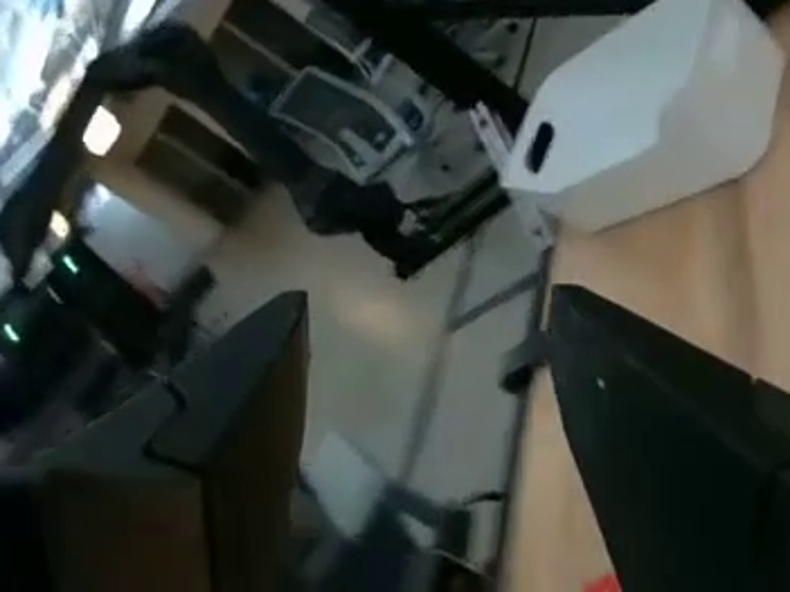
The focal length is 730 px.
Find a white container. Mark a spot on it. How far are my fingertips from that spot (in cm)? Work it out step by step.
Where the fingertips would meet: at (427, 317), depth: about 10.9 cm
White container: at (647, 129), depth: about 49.5 cm
Ahead = object depth - fingertip depth = 49.5 - 10.9 = 38.6 cm
Right of the fingertips: about 18.7 cm
Down from the fingertips: about -6.2 cm
Straight-line distance = sqrt(ahead^2 + right^2 + down^2) = sqrt(38.6^2 + 18.7^2 + (-6.2)^2) = 43.3 cm
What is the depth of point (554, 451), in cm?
47.6
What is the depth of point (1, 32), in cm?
454.8
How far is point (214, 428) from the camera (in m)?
0.064
